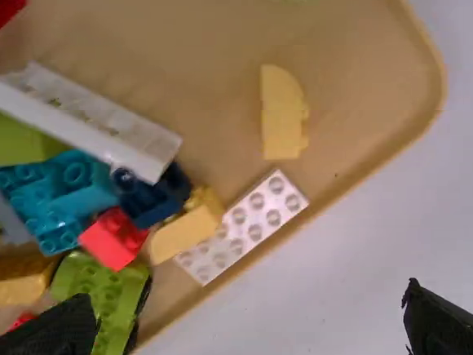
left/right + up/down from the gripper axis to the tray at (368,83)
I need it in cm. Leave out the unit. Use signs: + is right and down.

+7.1, -4.7

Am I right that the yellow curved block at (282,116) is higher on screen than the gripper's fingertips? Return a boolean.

True

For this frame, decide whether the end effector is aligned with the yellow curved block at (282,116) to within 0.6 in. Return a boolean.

False

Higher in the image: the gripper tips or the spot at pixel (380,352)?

The gripper tips

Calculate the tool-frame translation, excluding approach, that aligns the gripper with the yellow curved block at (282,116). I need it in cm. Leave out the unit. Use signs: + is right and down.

+1.7, -3.4

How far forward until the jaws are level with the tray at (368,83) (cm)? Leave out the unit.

12.7

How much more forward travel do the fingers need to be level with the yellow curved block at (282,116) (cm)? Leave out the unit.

9.8

